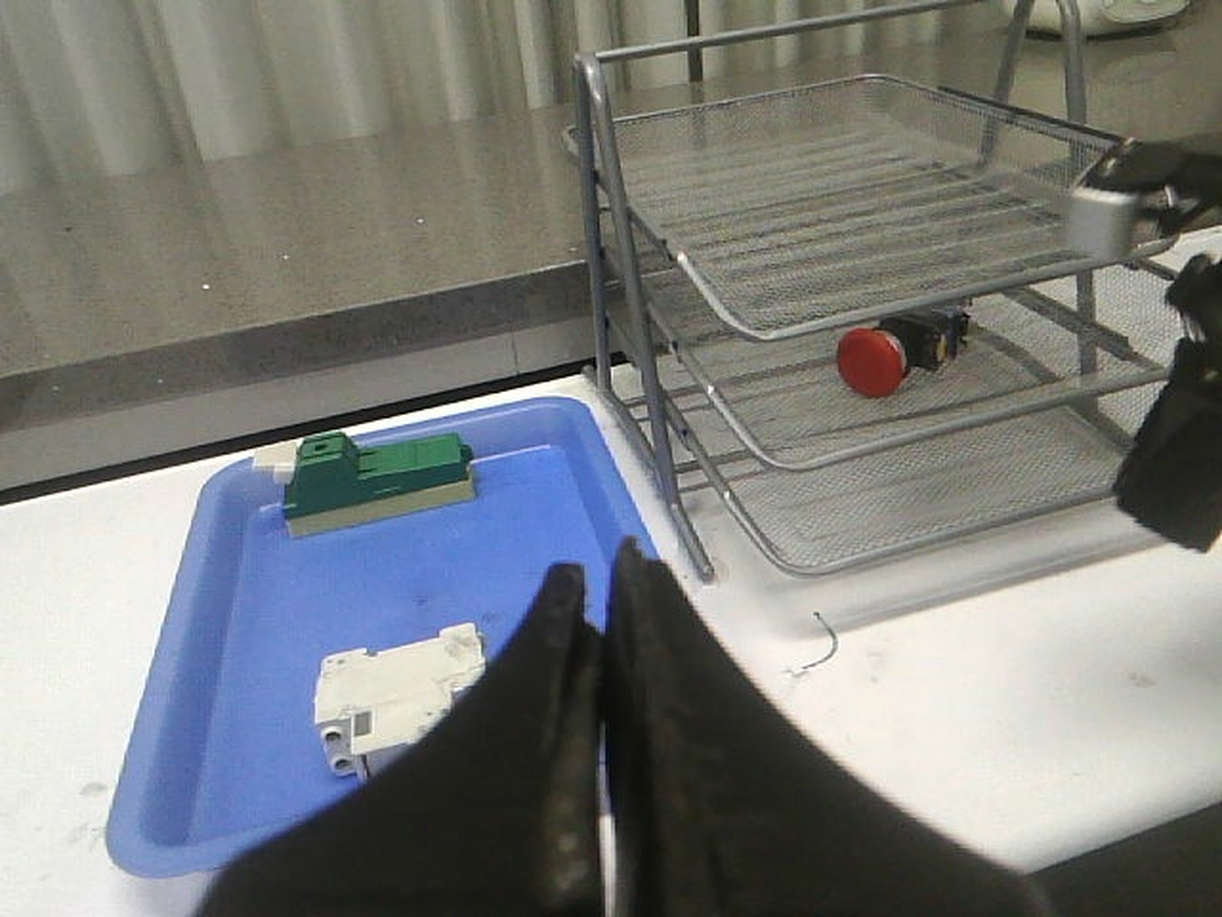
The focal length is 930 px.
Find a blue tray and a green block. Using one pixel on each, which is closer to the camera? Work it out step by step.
Blue tray: pixel (226, 765), depth ~ 44.0 cm
Green block: pixel (346, 486), depth ~ 58.8 cm
Comparison: 44.0 < 58.8
Closer to the camera: blue tray
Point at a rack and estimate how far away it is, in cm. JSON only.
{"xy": [770, 224], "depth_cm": 55.9}
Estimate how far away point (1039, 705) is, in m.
0.420
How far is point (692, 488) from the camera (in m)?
0.599
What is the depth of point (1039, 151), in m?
0.559
